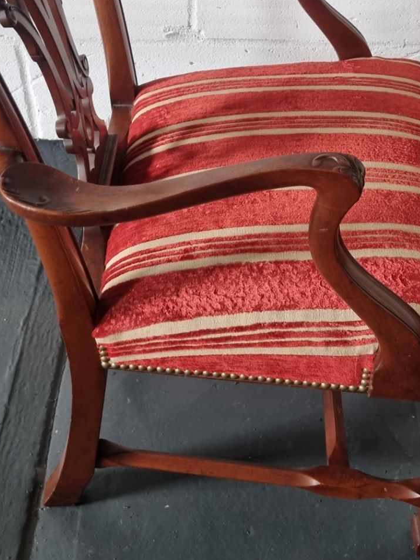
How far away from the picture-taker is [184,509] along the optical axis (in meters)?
1.35

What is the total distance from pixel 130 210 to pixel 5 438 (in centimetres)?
74

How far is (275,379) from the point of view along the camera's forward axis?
40.0 inches

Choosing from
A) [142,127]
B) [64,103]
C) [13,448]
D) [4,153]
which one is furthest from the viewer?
[13,448]

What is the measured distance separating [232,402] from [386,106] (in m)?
0.60

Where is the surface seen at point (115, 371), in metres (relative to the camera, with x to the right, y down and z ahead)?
(-0.17, 0.16, 1.51)

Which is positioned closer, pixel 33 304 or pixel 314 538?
pixel 314 538

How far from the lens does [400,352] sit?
0.93 metres

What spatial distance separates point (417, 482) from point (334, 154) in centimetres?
60

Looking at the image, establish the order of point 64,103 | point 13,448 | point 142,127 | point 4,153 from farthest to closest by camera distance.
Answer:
1. point 13,448
2. point 142,127
3. point 64,103
4. point 4,153

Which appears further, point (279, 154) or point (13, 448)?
point (13, 448)

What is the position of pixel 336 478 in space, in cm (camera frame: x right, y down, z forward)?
(18, 28, 120)

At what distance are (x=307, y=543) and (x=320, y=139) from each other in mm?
624

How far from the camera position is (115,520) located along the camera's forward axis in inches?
52.8

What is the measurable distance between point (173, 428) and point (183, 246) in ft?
1.76

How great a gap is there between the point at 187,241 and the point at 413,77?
0.50 m

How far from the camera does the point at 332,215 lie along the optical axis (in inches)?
32.8

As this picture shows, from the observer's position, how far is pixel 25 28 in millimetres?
925

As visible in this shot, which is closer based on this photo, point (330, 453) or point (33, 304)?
point (330, 453)

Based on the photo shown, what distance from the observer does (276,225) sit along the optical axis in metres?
1.00

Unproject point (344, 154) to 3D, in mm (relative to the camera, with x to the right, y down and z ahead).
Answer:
(134, -125, 805)

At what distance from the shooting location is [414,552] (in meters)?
1.28

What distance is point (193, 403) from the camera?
148 centimetres
